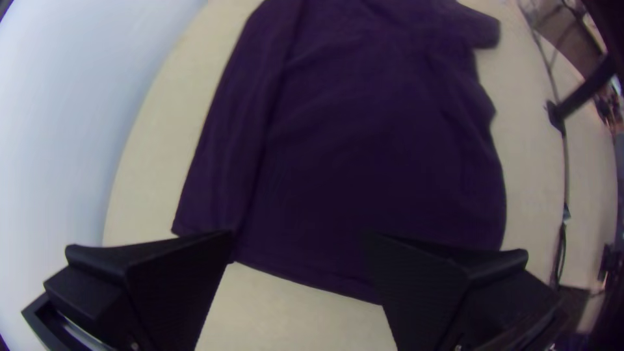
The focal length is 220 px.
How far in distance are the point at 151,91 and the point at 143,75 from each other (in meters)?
0.059

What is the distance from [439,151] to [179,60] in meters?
0.474

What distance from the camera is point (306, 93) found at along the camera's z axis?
0.258 m

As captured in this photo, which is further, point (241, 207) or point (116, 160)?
point (116, 160)

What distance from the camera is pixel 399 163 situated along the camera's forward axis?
0.218 m

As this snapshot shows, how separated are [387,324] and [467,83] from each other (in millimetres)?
300

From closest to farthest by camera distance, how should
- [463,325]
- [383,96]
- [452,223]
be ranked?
[463,325] → [452,223] → [383,96]

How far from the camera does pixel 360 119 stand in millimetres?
237

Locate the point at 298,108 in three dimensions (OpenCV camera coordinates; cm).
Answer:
(0.2, -8.4, 25.6)

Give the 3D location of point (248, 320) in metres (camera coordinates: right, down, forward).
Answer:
(-0.058, 0.170, 0.229)

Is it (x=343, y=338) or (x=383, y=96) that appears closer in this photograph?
(x=343, y=338)

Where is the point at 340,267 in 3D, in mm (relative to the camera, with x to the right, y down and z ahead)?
(46, 89, 214)

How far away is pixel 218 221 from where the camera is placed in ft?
0.811

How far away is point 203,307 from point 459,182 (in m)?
0.247

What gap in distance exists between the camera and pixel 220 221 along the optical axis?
0.247m

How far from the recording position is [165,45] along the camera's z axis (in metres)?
0.392

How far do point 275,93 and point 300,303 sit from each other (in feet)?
0.815

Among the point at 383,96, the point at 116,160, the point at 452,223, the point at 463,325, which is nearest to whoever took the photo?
the point at 463,325

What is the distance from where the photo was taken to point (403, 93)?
0.226 meters

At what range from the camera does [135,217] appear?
31.3cm

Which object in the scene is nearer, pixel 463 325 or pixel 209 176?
pixel 463 325

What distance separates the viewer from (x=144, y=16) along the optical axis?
0.305 m

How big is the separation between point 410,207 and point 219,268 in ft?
0.621
